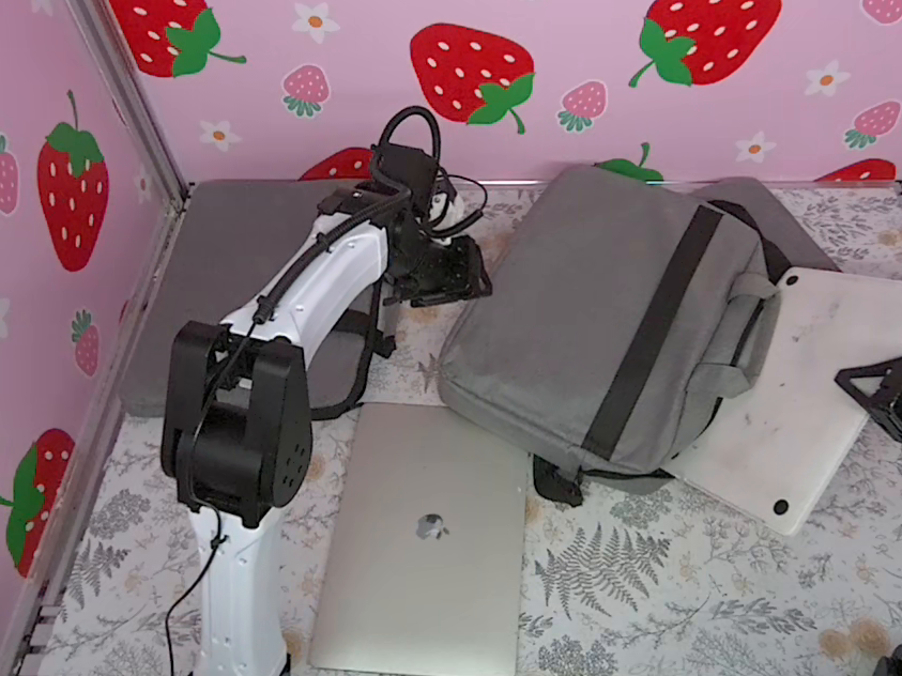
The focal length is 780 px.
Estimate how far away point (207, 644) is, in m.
0.629
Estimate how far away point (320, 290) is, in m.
0.618
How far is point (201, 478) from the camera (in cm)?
56.1
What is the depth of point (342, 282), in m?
0.647
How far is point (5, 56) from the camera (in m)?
0.825
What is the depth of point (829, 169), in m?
1.262
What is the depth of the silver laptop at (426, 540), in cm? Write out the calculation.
Physical size ≈ 23.2 cm
Edge pixels: (326, 534), (526, 547)
Size in the image = √((526 − 326)² + (547 − 534)²) = 200 px
Distance from the camera = focal length × physical size ÷ size in the image = 780 × 23.2 ÷ 200 = 90.5 cm
